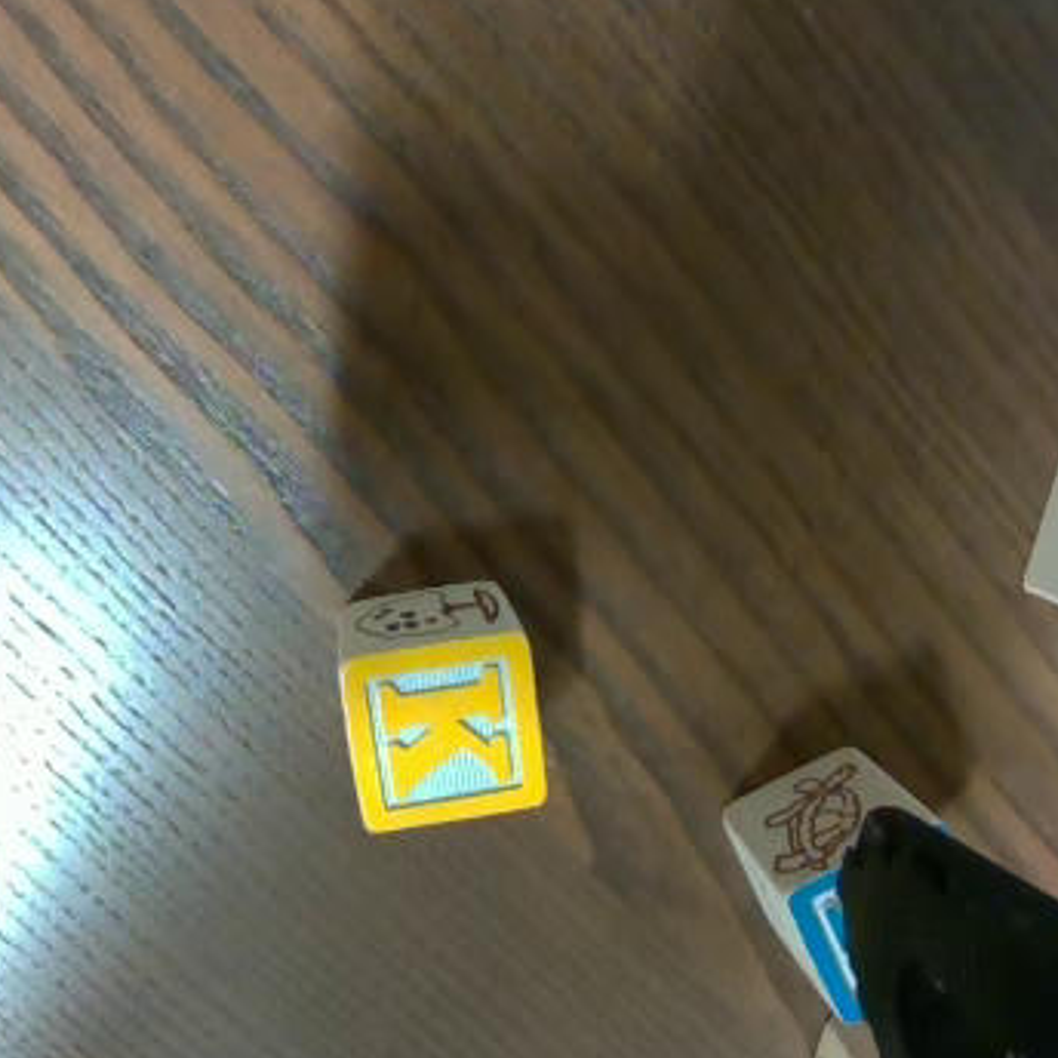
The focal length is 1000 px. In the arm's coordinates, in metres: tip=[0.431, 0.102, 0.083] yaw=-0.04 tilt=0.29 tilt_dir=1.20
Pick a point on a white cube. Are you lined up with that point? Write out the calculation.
White cube: pixel (791, 822)
Going straight down, the gripper lands at: (363, 665)
Gap right in the image: about 0.080 m
Gap up in the image: about -0.037 m
Image right, in the arm's axes = (cos(yaw), sin(yaw)) = (cos(-0.04), sin(-0.04)) = (0.999, -0.040)
Image up, in the arm's axes = (-sin(yaw), cos(yaw)) = (0.040, 0.999)
Move = gap right * image right + gap up * image up = 0.080 * (0.999, -0.040) + (-0.037) * (0.040, 0.999) = (0.078, -0.040) m
New position = tip + move = (0.431, 0.102) + (0.078, -0.040) = (0.509, 0.062) m
Length of the move = sqrt(0.078^2 + (-0.040)^2) = 0.088 m
Lined up (within 0.02 m)? 0.088 >= 0.02, so no
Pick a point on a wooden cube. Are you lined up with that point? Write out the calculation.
Wooden cube: pixel (438, 678)
Going straight down, the gripper lands at: (363, 665)
Gap right in the image: about 0.011 m
Gap up in the image: about -0.002 m
Image right, in the arm's axes = (cos(yaw), sin(yaw)) = (cos(-0.04), sin(-0.04)) = (0.999, -0.040)
Image up, in the arm's axes = (-sin(yaw), cos(yaw)) = (0.040, 0.999)
Move = gap right * image right + gap up * image up = 0.011 * (0.999, -0.040) + (-0.002) * (0.040, 0.999) = (0.011, -0.002) m
New position = tip + move = (0.431, 0.102) + (0.011, -0.002) = (0.442, 0.100) m
Length of the move = sqrt(0.011^2 + (-0.002)^2) = 0.011 m
Lined up (within 0.02 m)? 0.011 < 0.02, so yes
